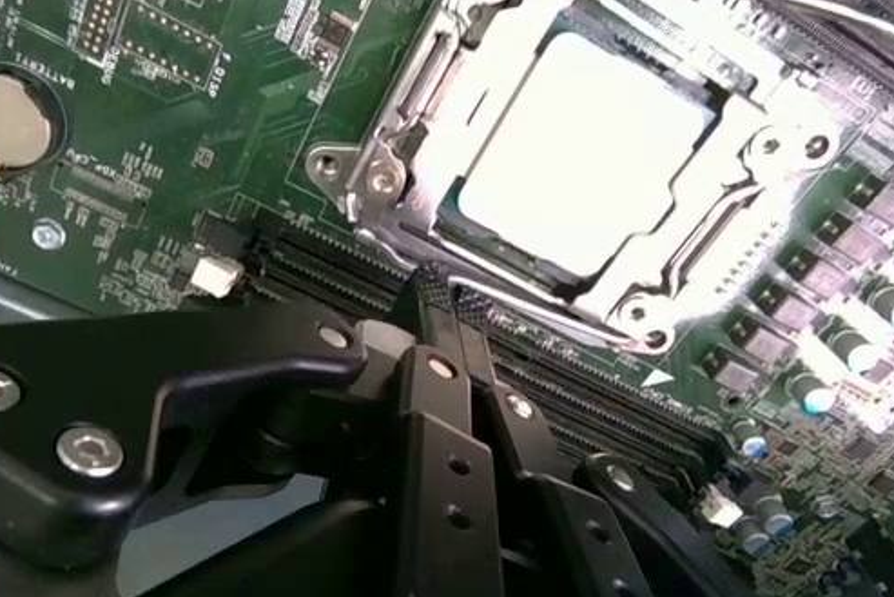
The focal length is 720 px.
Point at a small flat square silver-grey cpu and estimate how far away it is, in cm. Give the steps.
Position in the image: (586, 158)
Opposite edges: (529, 252), (643, 69)
Span in pixels = √((643 − 529)² + (252 − 69)²) = 216 px
Real span ≈ 4.4 cm
Depth = focal length × real span / span in pixels = 720 × 4.4 / 216 = 14.7 cm
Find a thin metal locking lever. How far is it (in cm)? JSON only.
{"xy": [818, 6], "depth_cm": 14.2}
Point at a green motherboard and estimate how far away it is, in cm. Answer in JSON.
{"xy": [185, 98], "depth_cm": 15.6}
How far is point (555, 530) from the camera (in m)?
0.09
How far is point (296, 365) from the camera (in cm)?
10.2
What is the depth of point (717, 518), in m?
0.19
